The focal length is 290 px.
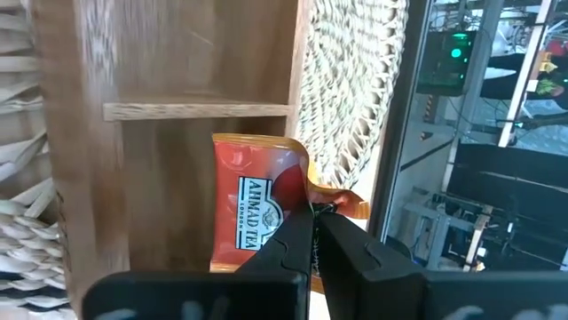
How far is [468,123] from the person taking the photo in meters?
2.370

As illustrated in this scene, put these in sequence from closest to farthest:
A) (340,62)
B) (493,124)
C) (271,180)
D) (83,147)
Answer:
(83,147)
(271,180)
(340,62)
(493,124)

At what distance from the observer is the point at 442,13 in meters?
2.269

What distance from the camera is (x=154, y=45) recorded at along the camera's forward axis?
115mm

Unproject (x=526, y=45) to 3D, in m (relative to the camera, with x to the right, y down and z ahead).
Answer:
(1.726, -0.826, 2.036)

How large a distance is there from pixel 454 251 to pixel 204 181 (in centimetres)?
326.1

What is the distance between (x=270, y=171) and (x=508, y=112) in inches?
104.76

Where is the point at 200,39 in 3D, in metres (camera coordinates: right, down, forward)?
(-0.037, -0.054, 0.126)

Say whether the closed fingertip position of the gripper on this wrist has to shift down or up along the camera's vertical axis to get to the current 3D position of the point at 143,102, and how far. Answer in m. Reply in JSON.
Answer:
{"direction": "up", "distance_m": 0.034}

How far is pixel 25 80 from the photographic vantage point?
93 mm

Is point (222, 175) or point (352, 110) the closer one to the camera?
point (222, 175)

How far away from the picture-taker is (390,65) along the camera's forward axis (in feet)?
0.989

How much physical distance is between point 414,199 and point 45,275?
136.01 inches

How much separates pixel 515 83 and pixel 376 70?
252.5 cm

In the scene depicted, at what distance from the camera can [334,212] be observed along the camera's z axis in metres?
0.096

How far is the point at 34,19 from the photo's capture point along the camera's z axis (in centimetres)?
8.9

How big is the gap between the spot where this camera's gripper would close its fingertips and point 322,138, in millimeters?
133

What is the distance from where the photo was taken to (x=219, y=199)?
10.9cm

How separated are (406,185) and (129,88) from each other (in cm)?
314.6

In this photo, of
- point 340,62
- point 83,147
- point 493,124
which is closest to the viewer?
point 83,147

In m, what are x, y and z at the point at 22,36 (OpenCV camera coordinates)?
(-0.083, -0.040, 0.090)

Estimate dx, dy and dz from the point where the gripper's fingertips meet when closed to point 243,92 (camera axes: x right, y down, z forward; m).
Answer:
(-0.028, -0.049, 0.017)

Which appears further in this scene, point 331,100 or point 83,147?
point 331,100

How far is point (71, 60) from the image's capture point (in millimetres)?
67

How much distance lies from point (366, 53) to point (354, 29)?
0.032m

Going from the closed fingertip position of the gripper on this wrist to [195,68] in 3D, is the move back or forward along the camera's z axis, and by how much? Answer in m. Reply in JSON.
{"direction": "forward", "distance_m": 0.018}

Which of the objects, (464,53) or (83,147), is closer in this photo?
(83,147)
